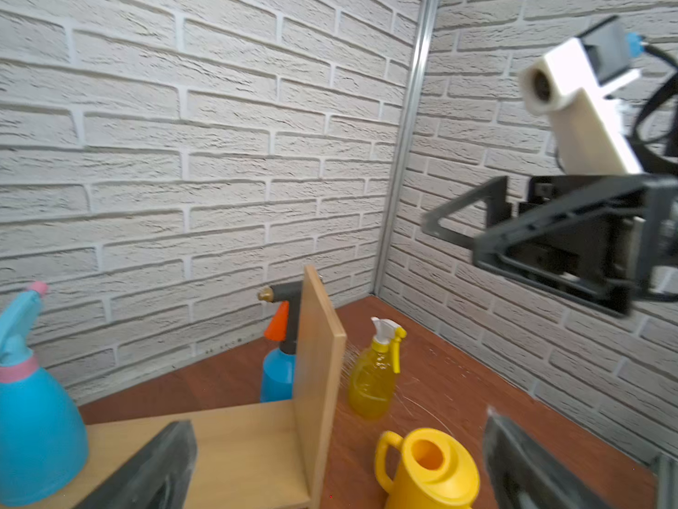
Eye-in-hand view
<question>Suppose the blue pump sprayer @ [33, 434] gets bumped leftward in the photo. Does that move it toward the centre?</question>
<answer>no</answer>
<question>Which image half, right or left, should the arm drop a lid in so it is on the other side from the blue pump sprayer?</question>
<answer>right</answer>
